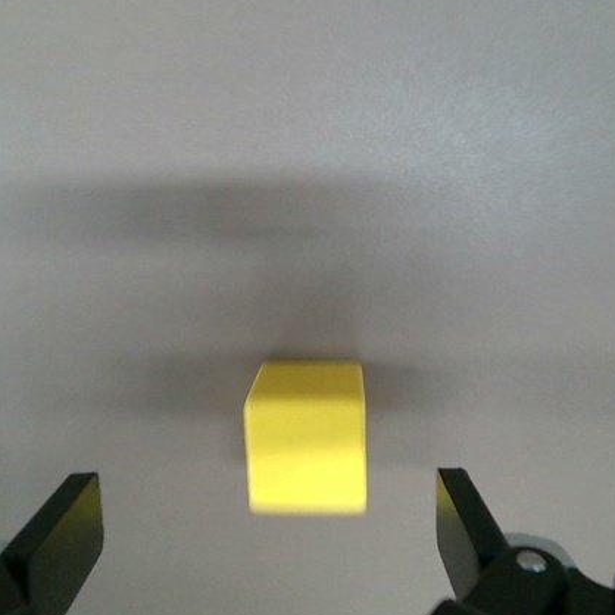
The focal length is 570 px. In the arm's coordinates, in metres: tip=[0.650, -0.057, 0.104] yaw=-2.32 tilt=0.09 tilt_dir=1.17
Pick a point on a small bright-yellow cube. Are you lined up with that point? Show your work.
Small bright-yellow cube: pixel (306, 436)
Spot straight below the gripper: (294, 388)
Gap right in the image ~ 0.006 m
Gap up in the image ~ -0.018 m
Image right, in the arm's axes = (cos(yaw), sin(yaw)) = (cos(-2.32), sin(-2.32)) = (-0.681, -0.732)
Image up, in the arm's axes = (-sin(yaw), cos(yaw)) = (0.732, -0.681)
Move = gap right * image right + gap up * image up = 0.006 * (-0.681, -0.732) + (-0.018) * (0.732, -0.681) = (-0.017, 0.008) m
Goal = tip + move = (0.650, -0.057) + (-0.017, 0.008) = (0.633, -0.049) m
Distance to move = sqrt((-0.017)**2 + 0.008**2) = 0.019 m
Lined up (within 0.02 m)? 0.019 < 0.02, so yes
